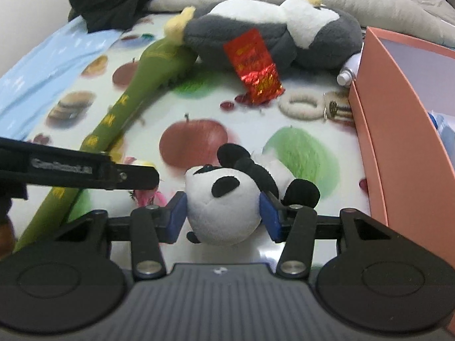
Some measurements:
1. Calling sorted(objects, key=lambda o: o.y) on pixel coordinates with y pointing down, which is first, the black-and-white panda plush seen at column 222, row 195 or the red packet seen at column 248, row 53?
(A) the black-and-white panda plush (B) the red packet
B
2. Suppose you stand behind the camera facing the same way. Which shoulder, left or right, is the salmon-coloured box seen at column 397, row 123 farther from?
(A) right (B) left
B
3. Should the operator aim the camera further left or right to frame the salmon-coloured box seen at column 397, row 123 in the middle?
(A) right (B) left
A
